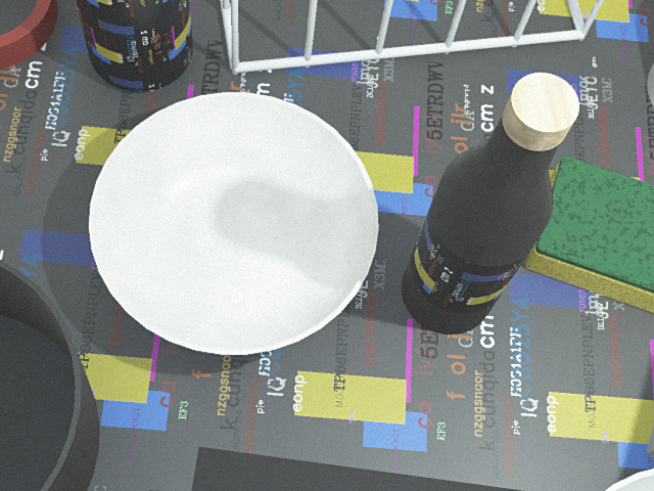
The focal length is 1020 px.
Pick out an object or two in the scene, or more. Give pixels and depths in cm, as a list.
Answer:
- bottle [488,210]: 50.2 cm
- bowl [233,223]: 66.0 cm

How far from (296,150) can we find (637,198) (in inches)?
8.71

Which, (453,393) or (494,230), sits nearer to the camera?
(494,230)

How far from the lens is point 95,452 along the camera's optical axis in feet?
1.930

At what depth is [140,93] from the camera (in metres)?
0.697

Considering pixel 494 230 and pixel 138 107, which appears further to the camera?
pixel 138 107

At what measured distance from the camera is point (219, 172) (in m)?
0.670

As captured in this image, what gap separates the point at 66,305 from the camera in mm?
634

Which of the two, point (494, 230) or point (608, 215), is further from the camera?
point (608, 215)

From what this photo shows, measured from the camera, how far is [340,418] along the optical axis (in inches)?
24.36

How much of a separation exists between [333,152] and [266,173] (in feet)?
0.165

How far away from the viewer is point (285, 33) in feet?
2.381

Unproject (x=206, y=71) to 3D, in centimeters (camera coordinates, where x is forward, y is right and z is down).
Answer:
(70.8, -8.3, -12.1)

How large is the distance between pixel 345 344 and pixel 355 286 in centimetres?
5.0

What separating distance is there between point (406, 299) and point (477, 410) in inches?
3.21

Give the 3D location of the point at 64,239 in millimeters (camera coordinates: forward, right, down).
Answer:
(651, -167, -4)

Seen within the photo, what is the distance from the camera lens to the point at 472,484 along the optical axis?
1.998 ft

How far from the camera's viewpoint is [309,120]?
0.650 m
